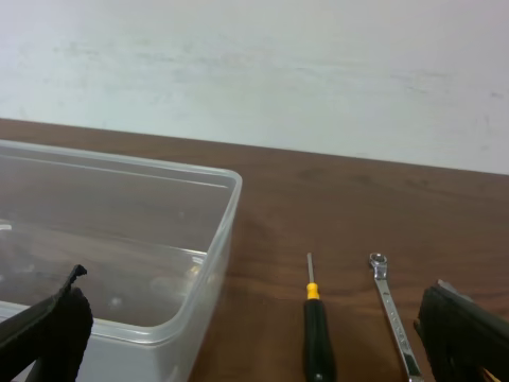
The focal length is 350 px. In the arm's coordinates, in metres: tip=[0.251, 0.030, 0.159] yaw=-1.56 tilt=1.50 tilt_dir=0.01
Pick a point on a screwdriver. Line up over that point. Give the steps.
Screwdriver: at (319, 359)
Where the gripper would land: below the picture
Error right in the picture ≈ 0.054 m
Error up in the picture ≈ 0.096 m
Picture right, in the arm's axes = (cos(yaw), sin(yaw)) = (cos(-1.56), sin(-1.56)) = (0.011, -1.000)
Picture up, in the arm's axes = (-sin(yaw), cos(yaw)) = (1.000, 0.011)
Move = error right × picture right + error up × picture up = 0.054 × (0.011, -1.000) + 0.096 × (1.000, 0.011) = (0.097, -0.053) m
Goal = tip + move = (0.251, 0.030) + (0.097, -0.053) = (0.348, -0.023) m
Length of the move = √(0.097² + (-0.053)²) = 0.111 m
Lined up before moving (within 0.02 m)? 0.111 ≥ 0.02, so no
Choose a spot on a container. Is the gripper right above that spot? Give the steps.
Container: at (44, 208)
Where the gripper would land: below the picture
Error right in the picture ≈ -0.219 m
Error up in the picture ≈ 0.241 m
Picture right, in the arm's axes = (cos(yaw), sin(yaw)) = (cos(-1.56), sin(-1.56)) = (0.011, -1.000)
Picture up, in the arm's axes = (-sin(yaw), cos(yaw)) = (1.000, 0.011)
Move = error right × picture right + error up × picture up = -0.219 × (0.011, -1.000) + 0.241 × (1.000, 0.011) = (0.239, 0.222) m
Goal = tip + move = (0.251, 0.030) + (0.239, 0.222) = (0.490, 0.252) m
Length of the move = √(0.239² + 0.222²) = 0.326 m
Lined up (within 0.02 m)? 0.326 ≥ 0.02, so no
